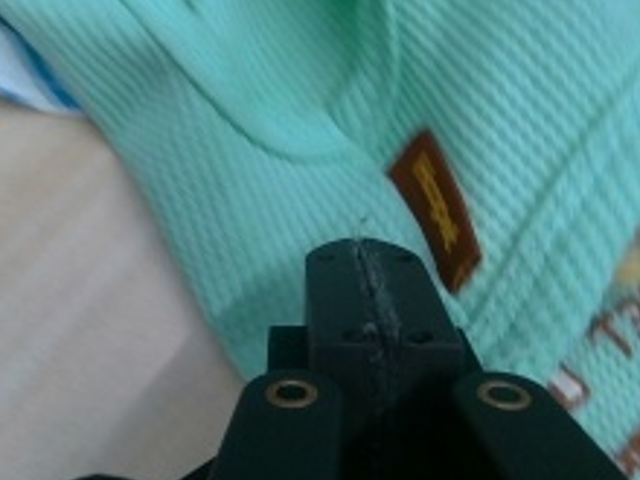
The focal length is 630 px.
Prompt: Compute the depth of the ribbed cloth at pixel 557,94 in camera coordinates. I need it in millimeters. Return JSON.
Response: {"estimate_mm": 110}

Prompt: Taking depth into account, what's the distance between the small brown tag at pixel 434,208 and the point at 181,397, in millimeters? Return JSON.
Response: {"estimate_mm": 57}

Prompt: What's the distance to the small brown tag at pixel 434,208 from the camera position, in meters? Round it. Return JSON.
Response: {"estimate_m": 0.11}

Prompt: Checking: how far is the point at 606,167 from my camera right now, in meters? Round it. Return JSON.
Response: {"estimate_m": 0.11}

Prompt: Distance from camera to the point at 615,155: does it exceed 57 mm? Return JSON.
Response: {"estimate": true}

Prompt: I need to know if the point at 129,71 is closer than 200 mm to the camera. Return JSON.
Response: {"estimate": true}

